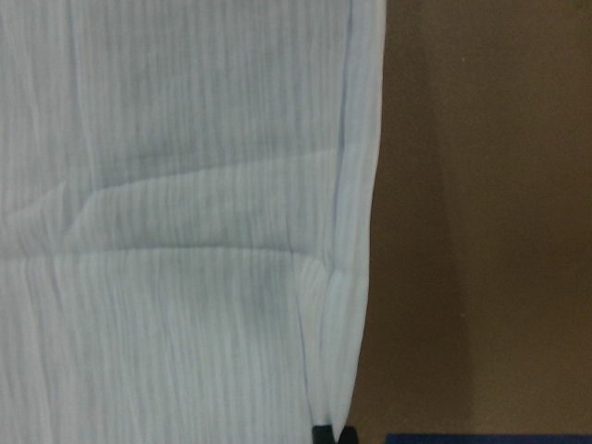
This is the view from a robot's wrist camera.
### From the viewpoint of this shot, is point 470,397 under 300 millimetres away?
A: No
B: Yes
B: Yes

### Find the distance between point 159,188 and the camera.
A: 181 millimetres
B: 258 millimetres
A: 181 millimetres

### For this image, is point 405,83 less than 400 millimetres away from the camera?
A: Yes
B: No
A: Yes

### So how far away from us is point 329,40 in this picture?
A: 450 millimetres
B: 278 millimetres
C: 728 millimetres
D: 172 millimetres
D: 172 millimetres

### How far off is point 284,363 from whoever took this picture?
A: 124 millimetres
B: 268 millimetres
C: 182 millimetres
C: 182 millimetres

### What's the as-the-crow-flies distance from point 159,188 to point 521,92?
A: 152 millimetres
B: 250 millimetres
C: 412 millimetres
A: 152 millimetres

